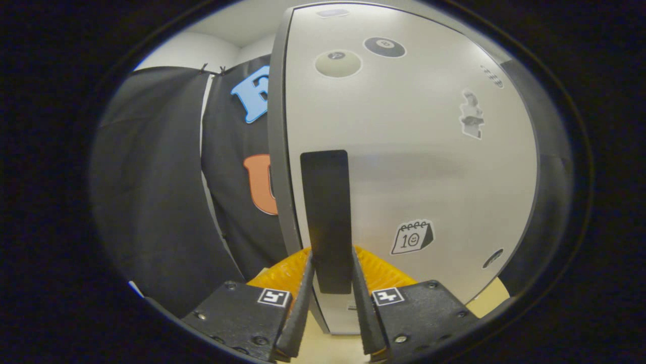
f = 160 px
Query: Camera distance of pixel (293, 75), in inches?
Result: 5.0 in
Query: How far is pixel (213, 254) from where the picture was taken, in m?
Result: 0.650 m
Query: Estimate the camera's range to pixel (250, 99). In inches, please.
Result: 25.5 in
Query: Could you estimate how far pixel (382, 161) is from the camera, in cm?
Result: 13.5 cm
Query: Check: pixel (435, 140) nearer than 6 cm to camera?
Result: no
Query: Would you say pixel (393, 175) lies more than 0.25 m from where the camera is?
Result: no
